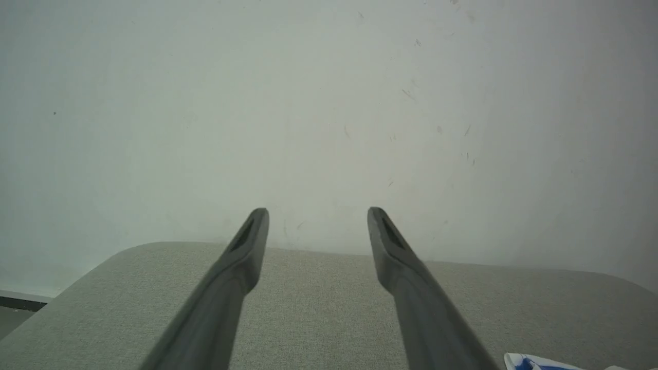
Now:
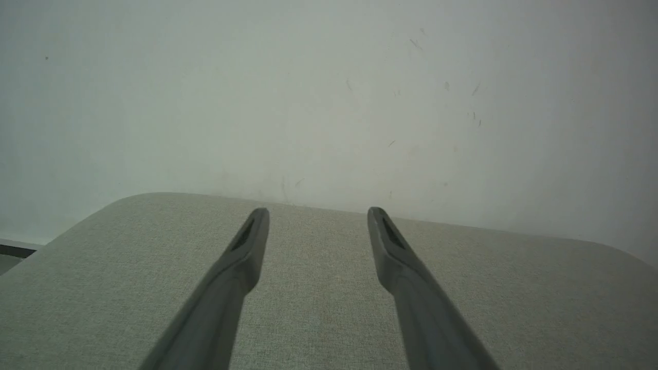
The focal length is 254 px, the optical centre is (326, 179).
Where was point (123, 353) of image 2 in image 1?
out of view
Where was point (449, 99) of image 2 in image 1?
[442, 141]
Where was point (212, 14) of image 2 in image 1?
[217, 71]
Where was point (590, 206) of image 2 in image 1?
[589, 237]
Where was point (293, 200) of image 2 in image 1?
[295, 243]
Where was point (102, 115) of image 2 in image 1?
[106, 165]
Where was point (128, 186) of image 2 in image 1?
[128, 234]
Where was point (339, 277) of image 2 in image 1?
[348, 333]
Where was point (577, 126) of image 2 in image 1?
[567, 161]
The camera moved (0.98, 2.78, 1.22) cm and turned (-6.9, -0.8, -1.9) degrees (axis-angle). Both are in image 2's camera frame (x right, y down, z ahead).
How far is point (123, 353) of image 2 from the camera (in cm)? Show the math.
Same point in image 1: out of view, so can't triangulate
Depth ≈ 20.4 cm
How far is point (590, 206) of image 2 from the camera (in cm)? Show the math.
Same point in image 1: (589, 237)
Lens distortion: too large to triangulate
Depth ≈ 62.2 cm
